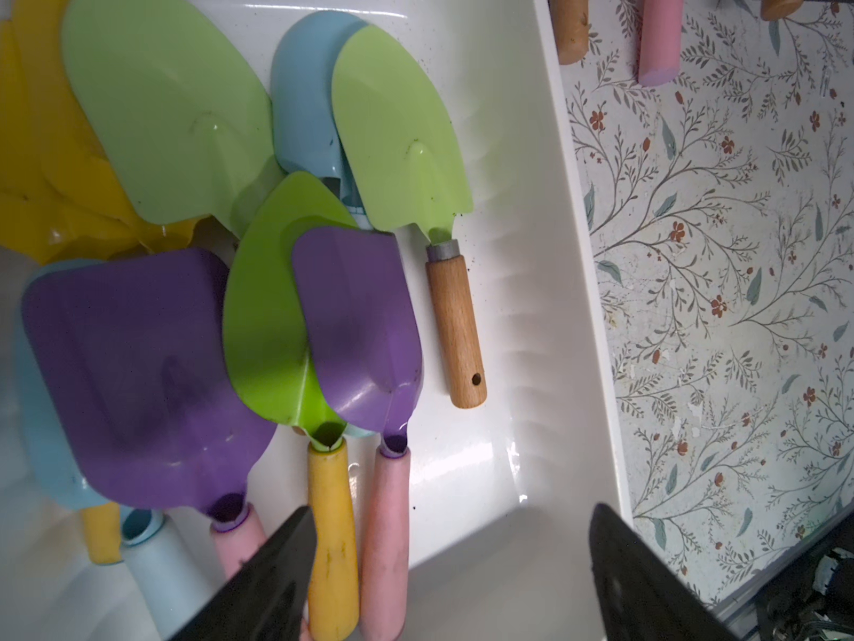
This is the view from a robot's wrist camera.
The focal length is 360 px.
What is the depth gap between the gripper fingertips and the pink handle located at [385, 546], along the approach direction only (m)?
0.045 meters.

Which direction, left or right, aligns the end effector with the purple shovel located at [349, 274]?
Left.

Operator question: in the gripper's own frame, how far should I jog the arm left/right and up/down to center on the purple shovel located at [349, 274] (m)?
Left 0.043 meters / up 0.035 meters.

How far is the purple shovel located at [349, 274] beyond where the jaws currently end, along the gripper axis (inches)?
3.2 inches.

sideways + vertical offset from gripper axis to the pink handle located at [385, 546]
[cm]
Left 3.1 centimeters / down 8.0 centimeters.

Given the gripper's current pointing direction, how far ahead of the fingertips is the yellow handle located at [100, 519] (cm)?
3.0 centimeters.

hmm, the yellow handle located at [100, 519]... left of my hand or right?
Left.

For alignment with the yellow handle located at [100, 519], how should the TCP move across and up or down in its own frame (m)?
Left 0.137 meters / down 0.040 meters.

